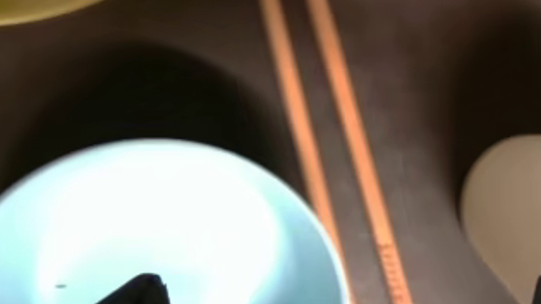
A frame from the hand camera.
How distant is the surface at <435, 139> from the surface at <14, 193>? [mm] Roughly is fine. Leave out the unit.
=> 151
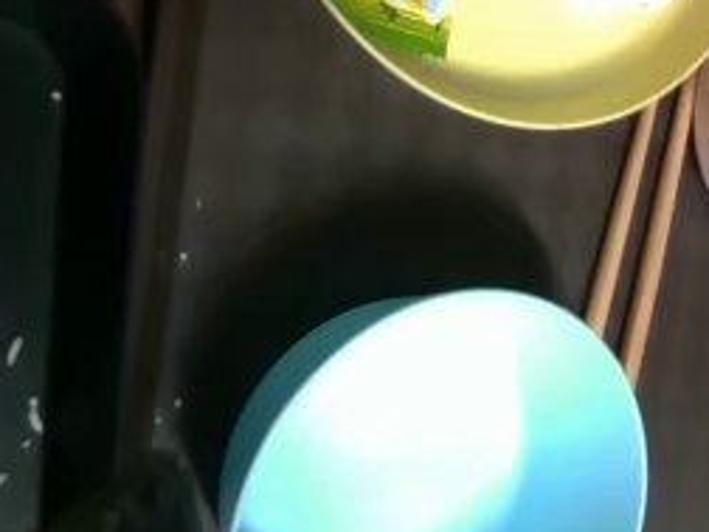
How distant is the surface at <74, 468> from the surface at <248, 99>? [mm] Roughly is fine. Leave out the unit.
=> 100
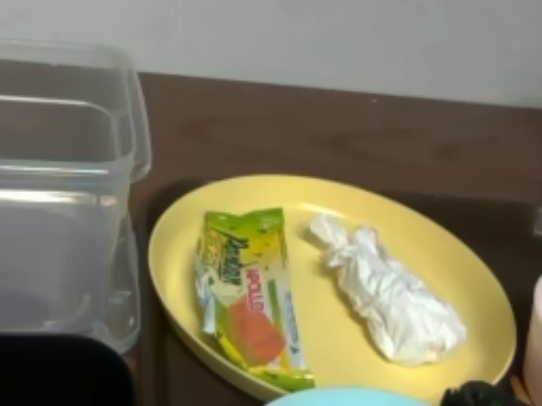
How distant is the surface at <107, 277> from the surface at <92, 1>? [mm] Roughly is fine. Leave out the unit.
=> 320
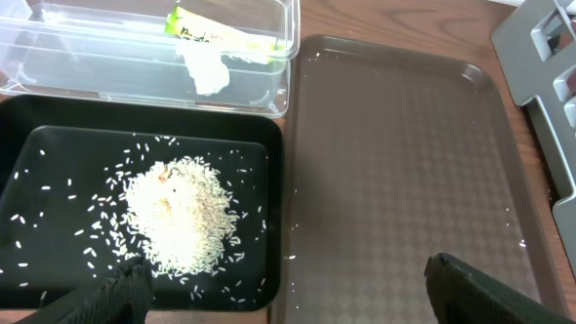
How distant is the surface at <429, 60> from the surface at <81, 33>? [mm] Roughly is fine. Leave out the unit.
=> 437
